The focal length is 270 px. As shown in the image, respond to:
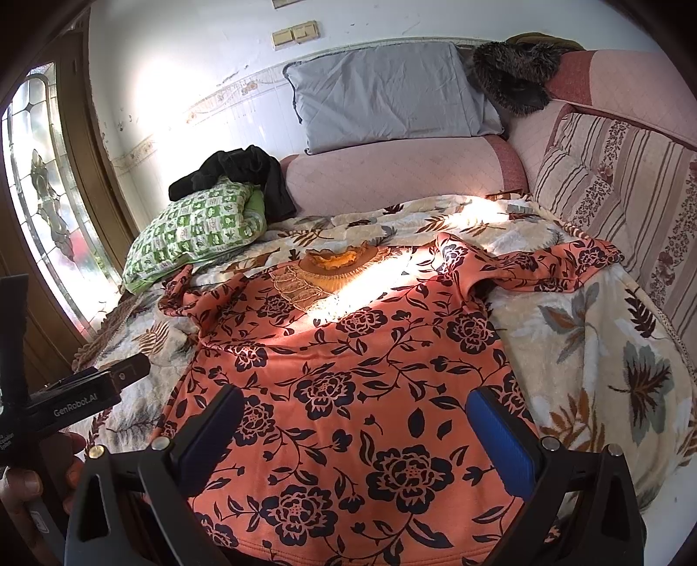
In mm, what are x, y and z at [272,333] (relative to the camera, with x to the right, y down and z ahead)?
(-131, 43, 420)

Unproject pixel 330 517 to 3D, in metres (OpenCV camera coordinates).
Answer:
(-0.021, 0.199, 0.194)

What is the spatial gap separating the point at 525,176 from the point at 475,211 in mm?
260

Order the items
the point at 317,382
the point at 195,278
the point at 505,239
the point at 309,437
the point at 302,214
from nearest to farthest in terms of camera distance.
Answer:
the point at 309,437, the point at 317,382, the point at 505,239, the point at 195,278, the point at 302,214

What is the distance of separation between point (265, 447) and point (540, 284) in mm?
455

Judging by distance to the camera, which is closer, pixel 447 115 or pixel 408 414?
pixel 408 414

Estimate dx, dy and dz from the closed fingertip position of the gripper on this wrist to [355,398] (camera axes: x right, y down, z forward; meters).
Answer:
(0.001, 0.066, 0.161)

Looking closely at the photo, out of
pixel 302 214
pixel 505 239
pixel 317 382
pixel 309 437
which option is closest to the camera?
pixel 309 437

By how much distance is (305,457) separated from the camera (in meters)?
0.244

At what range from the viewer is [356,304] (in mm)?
437

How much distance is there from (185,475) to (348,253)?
1.697 ft

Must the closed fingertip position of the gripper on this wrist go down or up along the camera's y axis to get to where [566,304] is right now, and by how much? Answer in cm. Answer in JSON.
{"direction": "up", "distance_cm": 4.0}

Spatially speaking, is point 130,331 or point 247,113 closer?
point 130,331

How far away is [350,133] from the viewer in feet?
2.293

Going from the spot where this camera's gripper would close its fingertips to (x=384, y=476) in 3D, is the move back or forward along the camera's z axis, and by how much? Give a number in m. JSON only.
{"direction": "forward", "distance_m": 0.087}

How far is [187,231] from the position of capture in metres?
0.611

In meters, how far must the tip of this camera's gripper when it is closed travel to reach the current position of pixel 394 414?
0.165

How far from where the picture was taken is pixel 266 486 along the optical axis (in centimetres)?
22.4

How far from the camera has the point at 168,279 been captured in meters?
0.672

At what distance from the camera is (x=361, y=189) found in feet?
2.254

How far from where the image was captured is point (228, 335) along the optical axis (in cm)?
43.1

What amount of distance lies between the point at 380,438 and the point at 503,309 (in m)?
0.260

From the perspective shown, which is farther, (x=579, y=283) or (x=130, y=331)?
(x=130, y=331)

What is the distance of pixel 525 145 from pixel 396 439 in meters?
0.900

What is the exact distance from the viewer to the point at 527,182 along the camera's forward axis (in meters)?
0.623

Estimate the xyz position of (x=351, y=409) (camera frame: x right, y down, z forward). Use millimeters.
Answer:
(-2, 113, 282)

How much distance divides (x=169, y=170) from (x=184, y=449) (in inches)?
53.19
